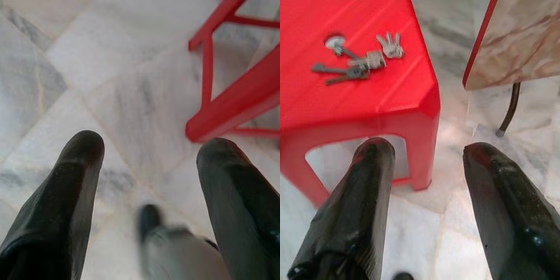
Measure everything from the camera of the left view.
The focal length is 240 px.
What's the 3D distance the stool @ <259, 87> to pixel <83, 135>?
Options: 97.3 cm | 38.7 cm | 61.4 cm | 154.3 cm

38.7 cm

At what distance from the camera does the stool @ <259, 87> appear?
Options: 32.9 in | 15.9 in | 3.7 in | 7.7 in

15.9 in

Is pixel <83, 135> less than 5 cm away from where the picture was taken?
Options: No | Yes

No

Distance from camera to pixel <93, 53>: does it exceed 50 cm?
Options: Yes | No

Yes

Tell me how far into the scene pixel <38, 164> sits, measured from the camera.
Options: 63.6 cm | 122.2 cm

63.6 cm

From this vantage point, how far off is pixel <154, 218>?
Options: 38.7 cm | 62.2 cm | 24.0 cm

62.2 cm

